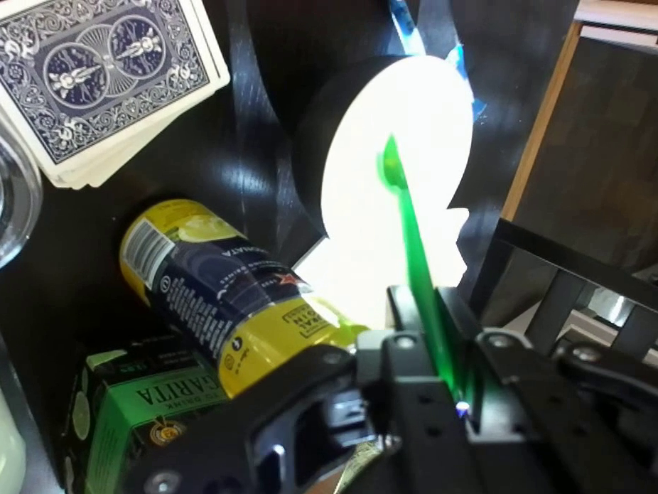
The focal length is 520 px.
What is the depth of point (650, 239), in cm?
395.2
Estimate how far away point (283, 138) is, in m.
0.302
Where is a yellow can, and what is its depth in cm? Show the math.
Location: (209, 281)
Edges: (197, 342), (267, 253)
Size in pixels = √((267 - 197)² + (342 - 253)²) = 113 px
True size ≈ 4.7 cm
Distance = focal length × true size / size in pixels = 520 × 4.7 / 113 = 21.6 cm
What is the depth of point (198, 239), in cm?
23.0
